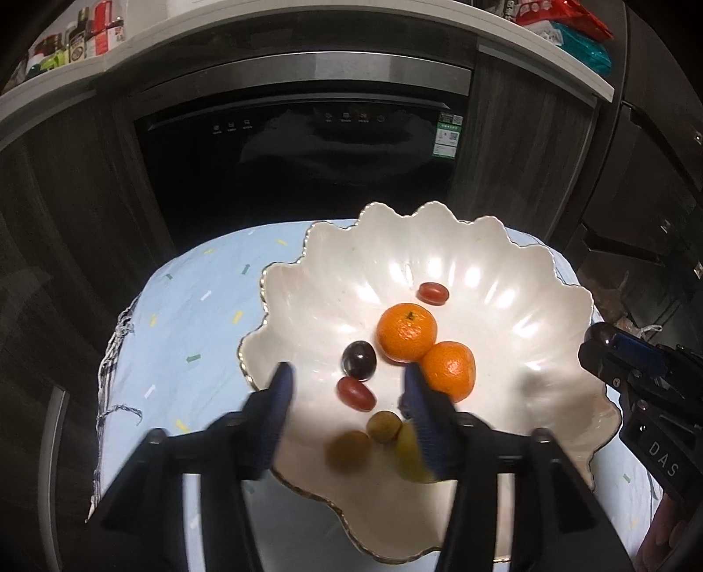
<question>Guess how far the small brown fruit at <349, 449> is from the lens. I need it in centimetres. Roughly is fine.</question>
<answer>15</answer>
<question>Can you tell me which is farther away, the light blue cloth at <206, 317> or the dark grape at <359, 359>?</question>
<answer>light blue cloth</answer>
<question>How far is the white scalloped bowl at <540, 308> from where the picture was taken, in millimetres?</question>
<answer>210</answer>
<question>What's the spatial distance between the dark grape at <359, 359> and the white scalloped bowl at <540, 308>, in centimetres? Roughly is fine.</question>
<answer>18</answer>
